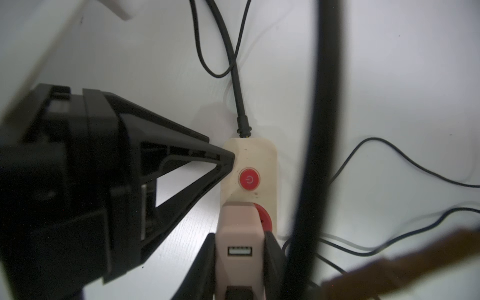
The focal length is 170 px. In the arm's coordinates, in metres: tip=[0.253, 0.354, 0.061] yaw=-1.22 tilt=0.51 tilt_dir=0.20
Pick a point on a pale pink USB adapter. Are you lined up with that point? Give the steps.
Pale pink USB adapter: at (239, 235)
Spot straight below the gripper: (233, 209)
Offset right in the image ≈ -0.002 m
Offset up in the image ≈ 0.011 m, after correcting for the viewing angle (in raw pixels, the point is below the landing spot)
Image right, in the arm's axes = (cos(yaw), sin(yaw)) = (cos(-1.22), sin(-1.22)) = (0.344, -0.939)
Image up, in the arm's axes = (-sin(yaw), cos(yaw)) = (0.939, 0.344)
Move = offset right × image right + offset up × image up = -0.002 × (0.344, -0.939) + 0.011 × (0.939, 0.344) = (0.010, 0.006) m
New position = tip + move = (0.253, 0.354) + (0.010, 0.006) = (0.263, 0.360) m
Distance to move = √(0.010² + 0.006²) = 0.012 m
Lined up (within 0.02 m)? 0.012 < 0.02, so yes
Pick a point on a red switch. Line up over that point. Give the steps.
Red switch: at (249, 178)
Spot straight below the gripper: (233, 209)
Offset right in the image ≈ 0.011 m
Offset up in the image ≈ 0.029 m
Image right, in the arm's axes = (cos(yaw), sin(yaw)) = (cos(-1.22), sin(-1.22)) = (0.344, -0.939)
Image up, in the arm's axes = (-sin(yaw), cos(yaw)) = (0.939, 0.344)
Move = offset right × image right + offset up × image up = 0.011 × (0.344, -0.939) + 0.029 × (0.939, 0.344) = (0.031, 0.000) m
New position = tip + move = (0.253, 0.354) + (0.031, 0.000) = (0.284, 0.354) m
Distance to move = √(0.031² + 0.000²) = 0.031 m
Already lined up (within 0.02 m)? 0.031 ≥ 0.02, so no
